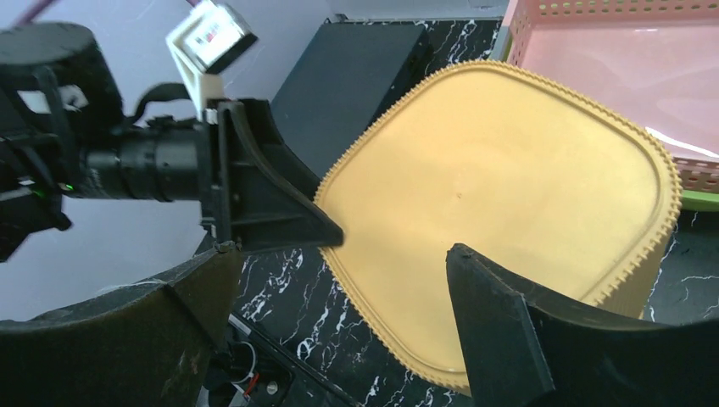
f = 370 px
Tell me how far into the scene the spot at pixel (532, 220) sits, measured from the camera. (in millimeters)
~220 mm
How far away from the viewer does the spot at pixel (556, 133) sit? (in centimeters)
~23.3 cm
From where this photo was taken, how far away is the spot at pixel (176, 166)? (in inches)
~10.1 in
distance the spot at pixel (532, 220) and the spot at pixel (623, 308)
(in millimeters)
~74 mm
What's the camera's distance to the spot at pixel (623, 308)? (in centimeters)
~21.5 cm
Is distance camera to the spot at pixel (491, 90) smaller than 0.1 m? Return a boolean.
false
